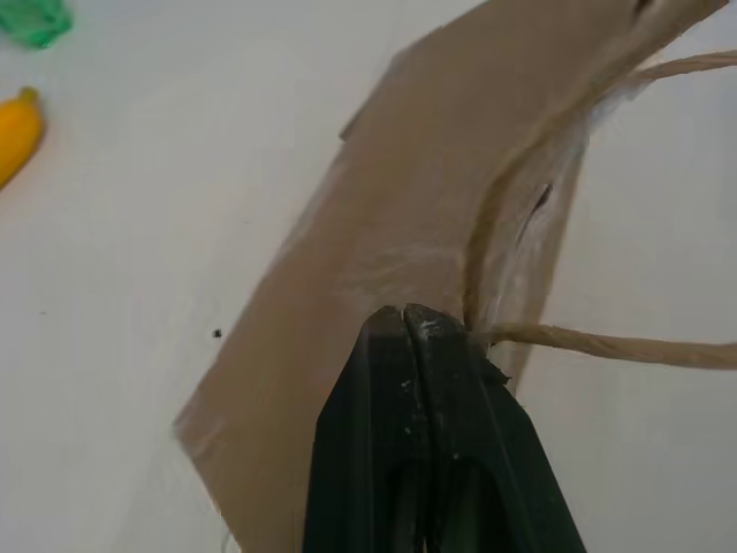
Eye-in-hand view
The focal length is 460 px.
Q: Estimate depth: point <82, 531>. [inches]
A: about 8.4 inches
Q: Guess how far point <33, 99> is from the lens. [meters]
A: about 0.364 meters
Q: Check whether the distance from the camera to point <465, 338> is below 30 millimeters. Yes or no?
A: no
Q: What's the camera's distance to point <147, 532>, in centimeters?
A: about 20.6 centimeters
